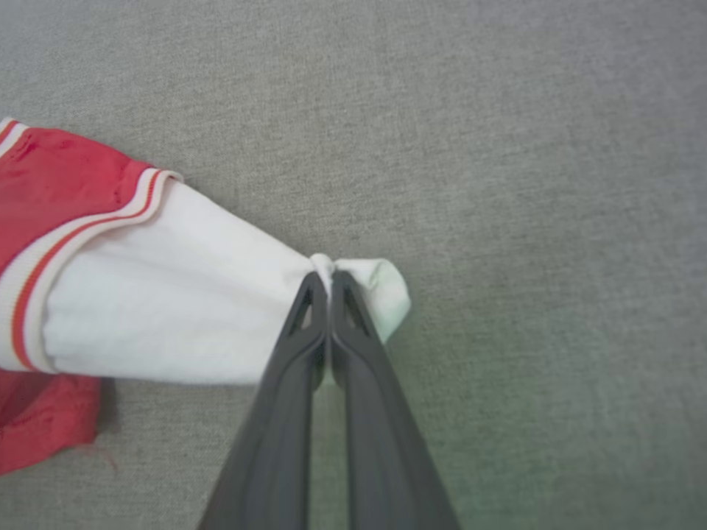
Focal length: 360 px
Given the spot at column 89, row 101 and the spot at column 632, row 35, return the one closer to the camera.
The spot at column 632, row 35
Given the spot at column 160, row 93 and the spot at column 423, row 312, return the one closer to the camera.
The spot at column 423, row 312
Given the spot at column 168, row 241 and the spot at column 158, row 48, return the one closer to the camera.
The spot at column 168, row 241
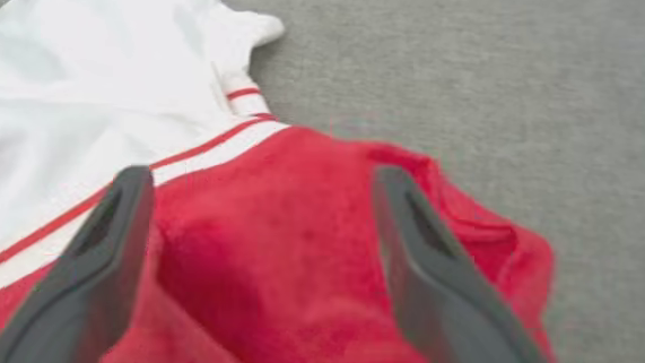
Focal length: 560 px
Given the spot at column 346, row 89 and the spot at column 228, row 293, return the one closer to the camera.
The spot at column 228, row 293
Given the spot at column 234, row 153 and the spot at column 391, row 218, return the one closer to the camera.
The spot at column 391, row 218
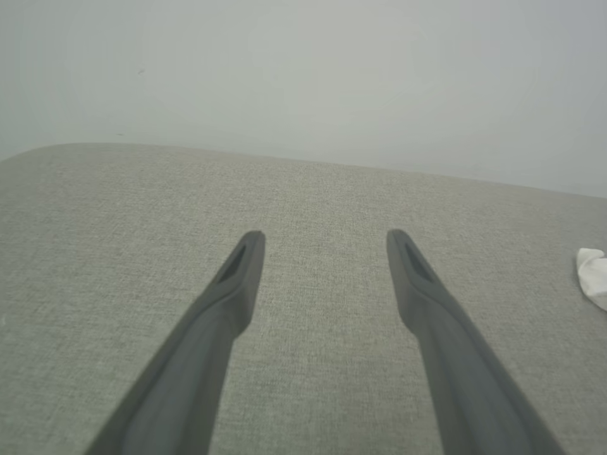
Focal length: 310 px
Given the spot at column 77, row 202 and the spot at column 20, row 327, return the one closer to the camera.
The spot at column 20, row 327
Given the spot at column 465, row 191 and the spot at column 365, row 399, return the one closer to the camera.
The spot at column 365, row 399
